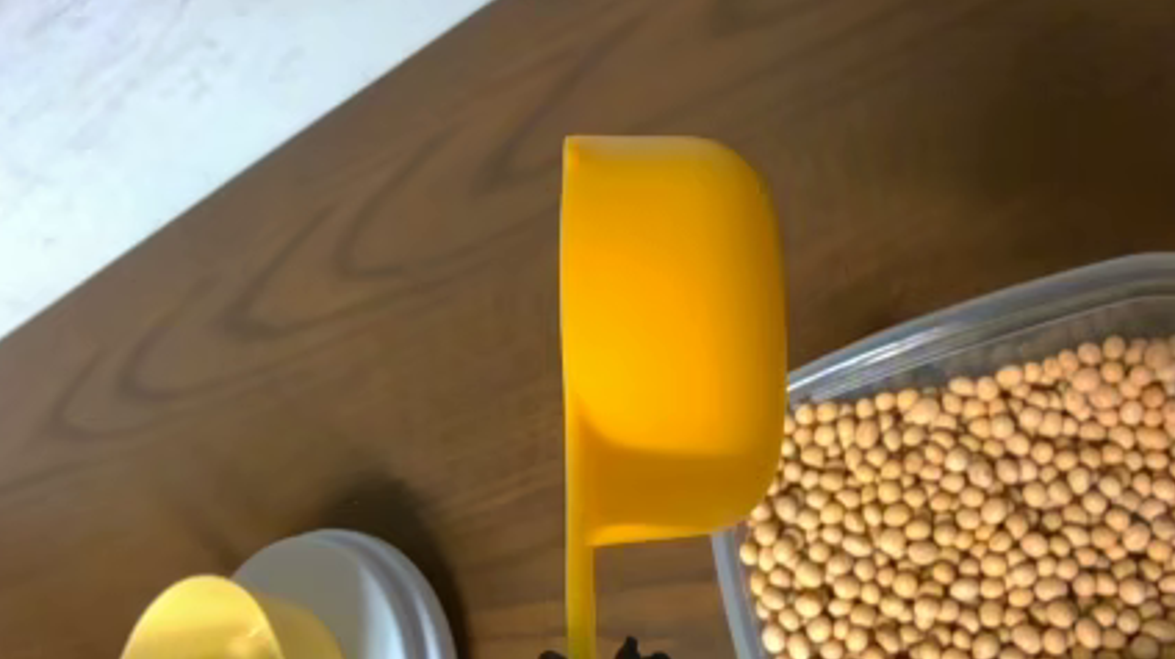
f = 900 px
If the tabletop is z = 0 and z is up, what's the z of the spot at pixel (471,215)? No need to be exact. It's 0 mm up.
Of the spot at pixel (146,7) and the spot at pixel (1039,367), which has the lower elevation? It's the spot at pixel (1039,367).
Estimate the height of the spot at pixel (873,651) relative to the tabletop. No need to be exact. It's 66 mm up.
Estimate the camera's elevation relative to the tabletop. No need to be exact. It's 322 mm up.
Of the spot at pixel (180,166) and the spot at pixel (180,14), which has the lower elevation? The spot at pixel (180,166) is lower.
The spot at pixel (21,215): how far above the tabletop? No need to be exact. It's 68 mm up.
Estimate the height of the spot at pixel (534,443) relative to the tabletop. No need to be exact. Its height is 0 mm.
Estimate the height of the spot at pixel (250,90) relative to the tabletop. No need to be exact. It's 43 mm up.
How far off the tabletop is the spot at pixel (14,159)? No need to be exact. It's 99 mm up.
